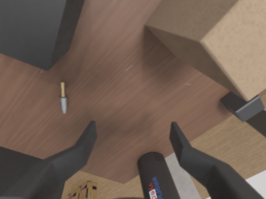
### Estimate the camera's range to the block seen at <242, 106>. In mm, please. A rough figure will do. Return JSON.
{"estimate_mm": 164}

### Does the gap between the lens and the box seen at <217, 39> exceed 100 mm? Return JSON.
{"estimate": false}

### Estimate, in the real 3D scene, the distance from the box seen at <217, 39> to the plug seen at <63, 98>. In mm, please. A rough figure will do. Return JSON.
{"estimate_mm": 142}

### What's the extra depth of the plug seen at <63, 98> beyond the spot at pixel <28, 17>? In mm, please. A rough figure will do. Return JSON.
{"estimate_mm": 77}

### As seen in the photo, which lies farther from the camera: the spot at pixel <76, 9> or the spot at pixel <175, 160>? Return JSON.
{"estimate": "spot at pixel <175, 160>"}

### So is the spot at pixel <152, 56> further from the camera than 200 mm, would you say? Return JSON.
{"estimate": false}

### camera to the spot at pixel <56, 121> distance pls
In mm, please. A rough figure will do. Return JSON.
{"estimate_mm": 165}

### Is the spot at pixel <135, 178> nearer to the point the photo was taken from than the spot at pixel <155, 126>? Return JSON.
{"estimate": false}

